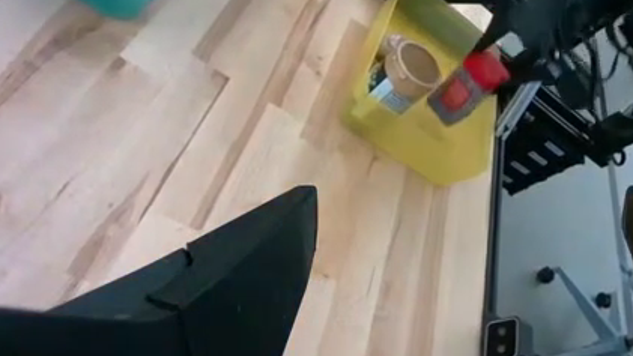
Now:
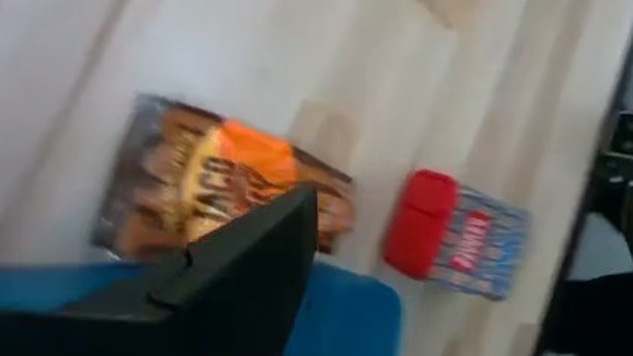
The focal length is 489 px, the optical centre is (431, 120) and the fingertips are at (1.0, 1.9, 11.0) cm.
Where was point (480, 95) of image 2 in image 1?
[362, 327]
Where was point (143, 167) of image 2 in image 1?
out of view
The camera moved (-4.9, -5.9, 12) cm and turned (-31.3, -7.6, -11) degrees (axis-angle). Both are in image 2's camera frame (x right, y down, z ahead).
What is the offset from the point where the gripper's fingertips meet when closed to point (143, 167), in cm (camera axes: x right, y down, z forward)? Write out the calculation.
Match in image 1: out of view, so can't triangulate
Depth: about 23.3 cm
Right of the camera: about -13.9 cm
Down from the camera: about 2.3 cm
Offset = (right, down, depth) - fingertips = (-13.9, 2.3, 23.3) - (1.0, 1.9, 11.0) = (-14.9, 0.4, 12.3) cm
Between the fingers? no
